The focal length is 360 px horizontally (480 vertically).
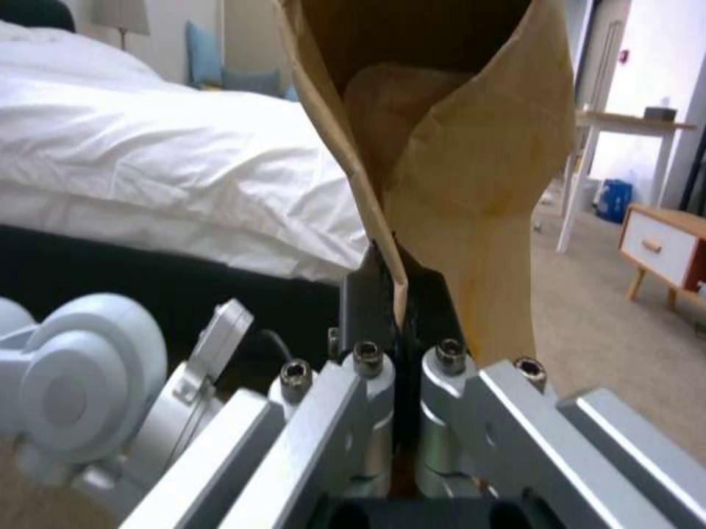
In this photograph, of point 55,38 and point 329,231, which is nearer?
point 329,231

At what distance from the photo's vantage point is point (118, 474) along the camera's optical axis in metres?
0.280

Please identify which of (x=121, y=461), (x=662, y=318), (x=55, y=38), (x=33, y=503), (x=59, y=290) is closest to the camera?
(x=121, y=461)

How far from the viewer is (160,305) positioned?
0.777 meters

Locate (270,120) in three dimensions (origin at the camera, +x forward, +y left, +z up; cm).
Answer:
(79.2, 18.4, 23.5)

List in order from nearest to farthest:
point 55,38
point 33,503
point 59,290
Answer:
point 33,503
point 59,290
point 55,38

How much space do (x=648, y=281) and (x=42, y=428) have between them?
285.2 centimetres

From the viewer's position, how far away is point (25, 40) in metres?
1.357

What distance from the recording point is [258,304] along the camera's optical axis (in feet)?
2.525

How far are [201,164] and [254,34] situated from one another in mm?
3160

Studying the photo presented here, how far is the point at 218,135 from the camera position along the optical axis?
0.726 m

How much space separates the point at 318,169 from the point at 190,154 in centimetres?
25.3

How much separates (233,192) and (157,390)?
46.0 cm

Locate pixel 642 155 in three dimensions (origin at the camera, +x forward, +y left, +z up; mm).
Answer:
(3506, -2832, 788)

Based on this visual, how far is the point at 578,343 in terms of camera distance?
1457mm

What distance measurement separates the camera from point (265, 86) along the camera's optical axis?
3.308 m

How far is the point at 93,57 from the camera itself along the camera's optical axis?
1533mm

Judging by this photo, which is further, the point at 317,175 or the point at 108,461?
the point at 317,175

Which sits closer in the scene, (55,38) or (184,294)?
(184,294)

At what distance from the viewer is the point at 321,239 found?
69.7 centimetres

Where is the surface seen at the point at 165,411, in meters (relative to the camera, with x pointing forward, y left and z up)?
(0.279, 0.148, -0.087)

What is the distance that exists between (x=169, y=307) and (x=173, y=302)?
15mm

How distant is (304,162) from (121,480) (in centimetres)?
54.6
